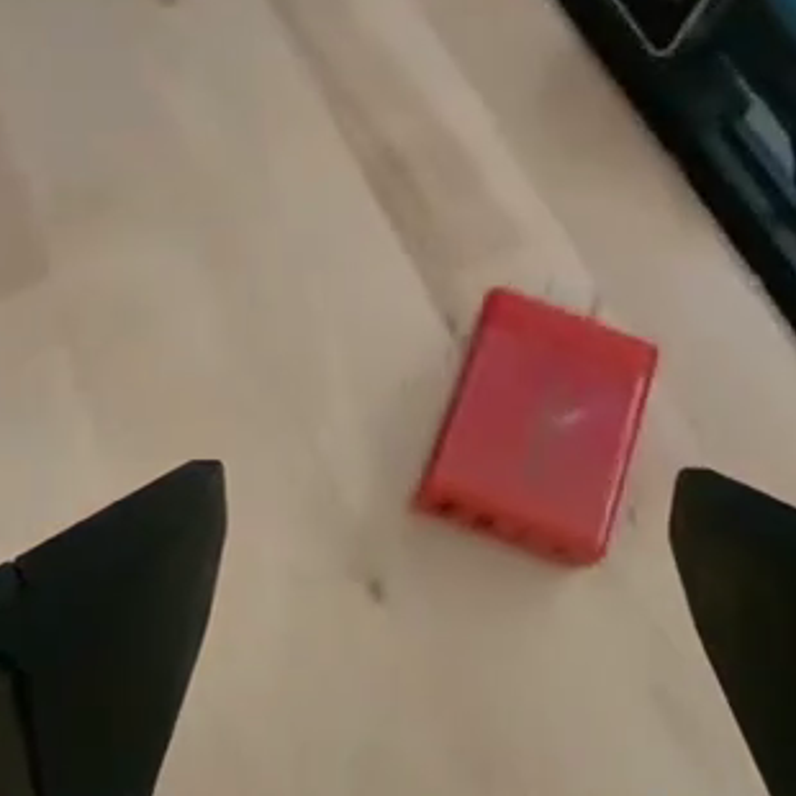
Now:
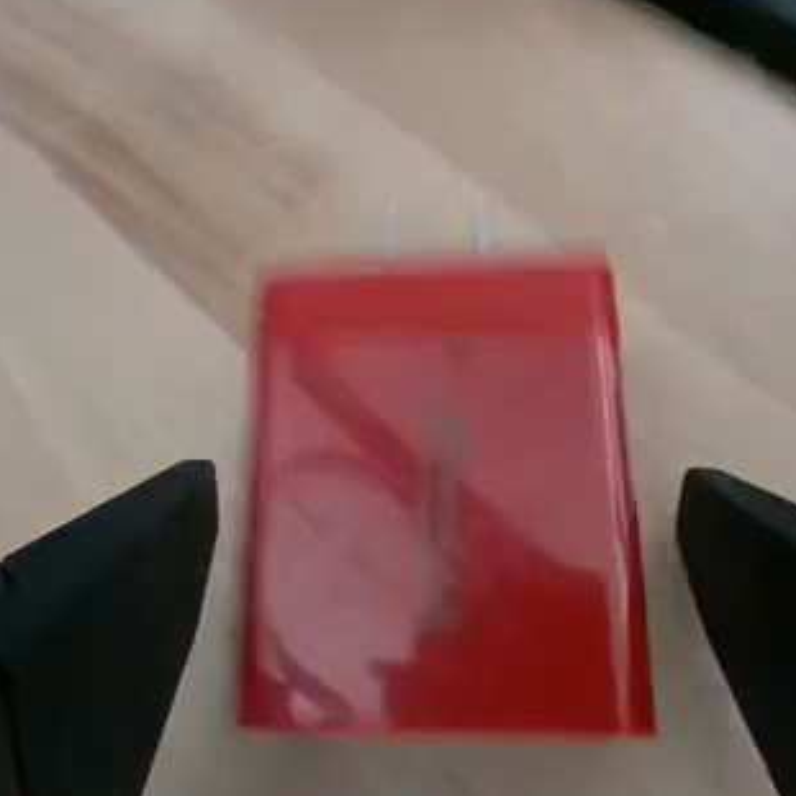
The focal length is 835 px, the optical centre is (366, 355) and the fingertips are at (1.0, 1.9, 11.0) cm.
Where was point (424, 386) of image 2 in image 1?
[552, 376]
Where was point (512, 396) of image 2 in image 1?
[591, 397]
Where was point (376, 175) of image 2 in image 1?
[541, 250]
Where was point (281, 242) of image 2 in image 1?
[478, 267]
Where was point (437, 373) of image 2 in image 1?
[560, 374]
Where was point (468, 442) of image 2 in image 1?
[564, 410]
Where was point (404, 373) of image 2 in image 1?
[544, 368]
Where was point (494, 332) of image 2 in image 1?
[593, 364]
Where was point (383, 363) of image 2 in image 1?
[536, 359]
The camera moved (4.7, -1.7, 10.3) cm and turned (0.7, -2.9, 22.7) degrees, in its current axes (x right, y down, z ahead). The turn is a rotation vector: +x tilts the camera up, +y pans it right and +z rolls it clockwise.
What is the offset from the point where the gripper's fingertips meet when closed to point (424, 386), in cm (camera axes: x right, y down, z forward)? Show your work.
Same point in image 1: (552, 376)
Lens distortion: small
Without the rotation = (552, 376) rotated by (-0.7, 2.9, -22.7) degrees = (591, 304)
Parallax in x = 591 - 424 = 167 px
Pixels from centre = 591 - 366 = 225 px
Depth = (focal length * move right - pixels from centre * move ahead) / parallax = (835 * 4.7 - 225 * 10.3) / 167 = (3924.5 - 2317.5) / 167 = 1607 / 167 = 9.6 cm
Right of the camera = (x - centre x) * depth / focal length = (424 - 366) * 9.6 / 835 = 0.7 cm
Down from the camera = (y - centre y) * depth / focal length = (386 - 355) * 9.6 / 835 = 0.4 cm
From the fingertips = (right, down, depth) - fingertips = (0.7, 0.4, 9.6) - (1.0, 1.9, 11.0) = (-0.3, -1.5, -1.4) cm
Between the fingers? no
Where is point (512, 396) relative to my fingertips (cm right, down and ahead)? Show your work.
Same point in image 1: (591, 397)
Lens distortion: small
Without the rotation = (591, 397) rotated by (-0.7, 2.9, -22.7) degrees = (637, 308)
Parallax in x = 637 - 512 = 125 px
Pixels from centre = 637 - 366 = 271 px
Depth = (focal length * move right - pixels from centre * move ahead) / parallax = (835 * 4.7 - 271 * 10.3) / 125 = (3924.5 - 2791.3) / 125 = 1133.2 / 125 = 9.1 cm
Right of the camera = (x - centre x) * depth / focal length = (512 - 366) * 9.1 / 835 = 1.6 cm
Down from the camera = (y - centre y) * depth / focal length = (396 - 355) * 9.1 / 835 = 0.4 cm
From the fingertips = (right, down, depth) - fingertips = (1.6, 0.4, 9.1) - (1.0, 1.9, 11.0) = (0.6, -1.5, -1.9) cm
Between the fingers? no
